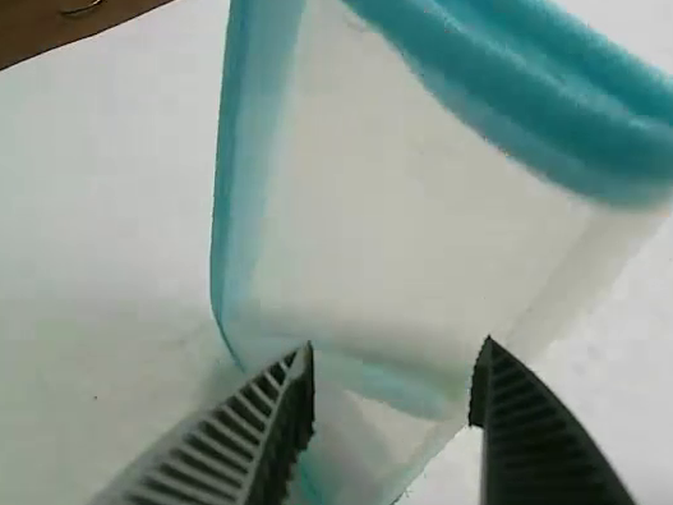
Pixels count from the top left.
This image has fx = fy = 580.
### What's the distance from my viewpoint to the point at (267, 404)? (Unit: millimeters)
107 mm

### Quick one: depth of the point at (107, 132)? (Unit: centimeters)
39.0 cm

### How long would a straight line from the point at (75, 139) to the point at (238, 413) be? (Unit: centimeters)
34.2 cm

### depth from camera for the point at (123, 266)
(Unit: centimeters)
33.3 cm

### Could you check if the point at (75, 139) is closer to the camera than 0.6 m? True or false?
True

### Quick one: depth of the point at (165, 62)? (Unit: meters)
0.422 m

